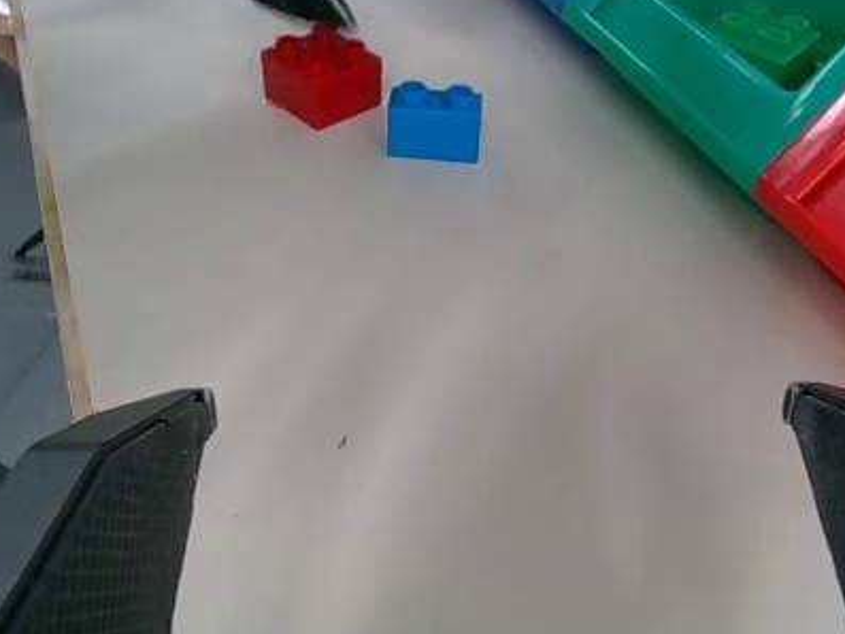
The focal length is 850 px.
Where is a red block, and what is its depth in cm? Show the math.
Location: (320, 75)
Edge pixels: (264, 93), (381, 62)
Apparent size = sqrt((381 - 264)^2 + (93 - 62)^2) = 121 px
Actual size: about 4.5 cm
Depth = focal length * actual size / apparent size = 850 * 4.5 / 121 = 31.6 cm
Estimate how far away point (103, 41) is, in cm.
34.0
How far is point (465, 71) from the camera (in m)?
0.340
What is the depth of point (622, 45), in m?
0.298
